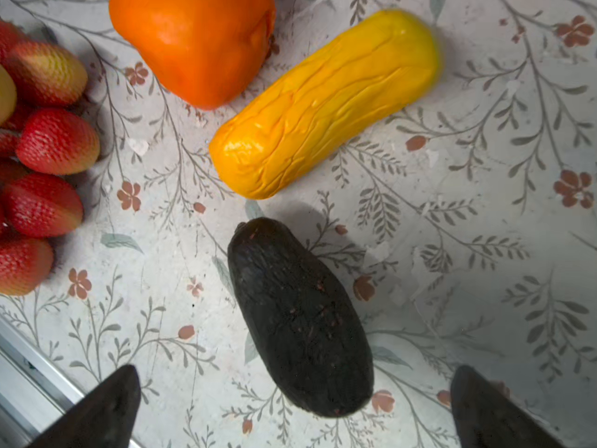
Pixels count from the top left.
If paper is unrolled rightward across the image from beyond both, which of the larger orange at 193,3 or the dark avocado vanishes under it first? -> the larger orange
If the photo is flipped horizontally, on which side of the larger orange at 193,3 would the dark avocado appear: right or left? -> left
Rotate this image 180 degrees: would the dark avocado then appear lower than the larger orange at 193,3? -> no
With image rows numbered from the top starting at zero, is the row number of the dark avocado smaller than that of the larger orange at 193,3? -> no
